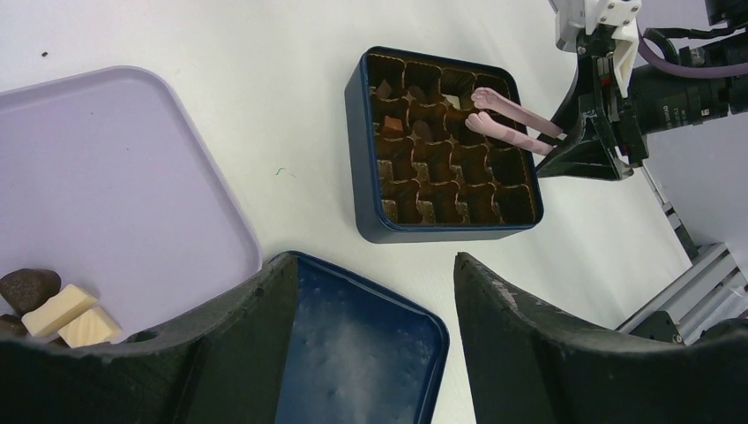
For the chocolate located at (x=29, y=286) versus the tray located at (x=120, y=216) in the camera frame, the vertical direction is down.
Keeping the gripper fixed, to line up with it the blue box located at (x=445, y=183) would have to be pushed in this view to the left.
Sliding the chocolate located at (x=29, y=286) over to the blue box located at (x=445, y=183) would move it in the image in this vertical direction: up.
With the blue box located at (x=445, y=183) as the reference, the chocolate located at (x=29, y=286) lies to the left in the picture.
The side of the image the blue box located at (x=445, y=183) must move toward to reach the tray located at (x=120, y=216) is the left.
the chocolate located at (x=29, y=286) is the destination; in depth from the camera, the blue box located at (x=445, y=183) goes closer
